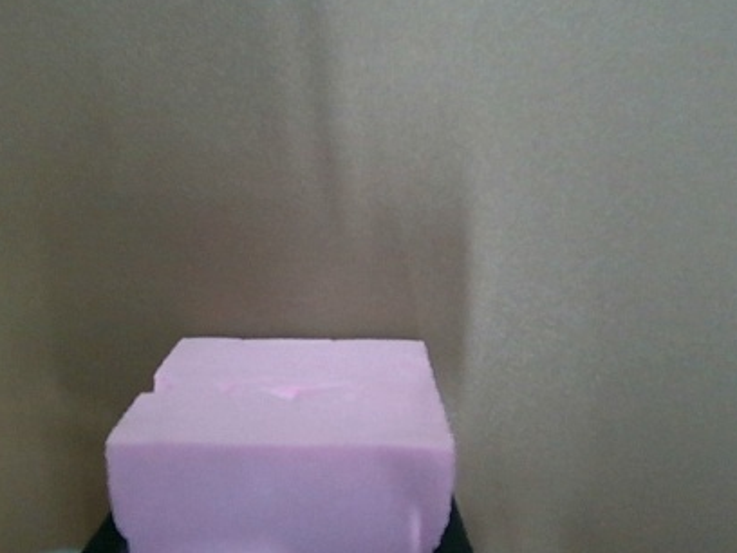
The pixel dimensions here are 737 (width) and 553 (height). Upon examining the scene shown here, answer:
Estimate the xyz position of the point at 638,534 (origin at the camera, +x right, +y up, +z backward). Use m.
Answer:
(0.073, -0.070, -0.193)

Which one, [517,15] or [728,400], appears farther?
[728,400]

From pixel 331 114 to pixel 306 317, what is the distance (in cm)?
5.1

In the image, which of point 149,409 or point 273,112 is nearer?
point 149,409

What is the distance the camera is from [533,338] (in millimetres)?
180

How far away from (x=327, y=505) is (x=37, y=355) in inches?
3.93

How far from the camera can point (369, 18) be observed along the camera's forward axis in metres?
0.163

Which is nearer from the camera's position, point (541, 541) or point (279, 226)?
point (279, 226)

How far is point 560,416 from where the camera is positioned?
0.185 meters

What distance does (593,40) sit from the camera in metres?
0.165

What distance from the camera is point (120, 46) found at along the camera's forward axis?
163 millimetres

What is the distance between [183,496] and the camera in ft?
0.398

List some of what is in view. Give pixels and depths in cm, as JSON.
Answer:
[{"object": "pale pink block", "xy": [284, 494], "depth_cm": 12.1}]

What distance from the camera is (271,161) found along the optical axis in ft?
0.556

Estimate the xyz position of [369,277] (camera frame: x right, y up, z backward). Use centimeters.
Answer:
(0.0, 0.0, -17.6)

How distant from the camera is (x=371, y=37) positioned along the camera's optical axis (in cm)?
16.4

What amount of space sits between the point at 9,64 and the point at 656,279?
6.55 inches

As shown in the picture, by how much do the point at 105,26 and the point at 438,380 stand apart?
0.119 meters
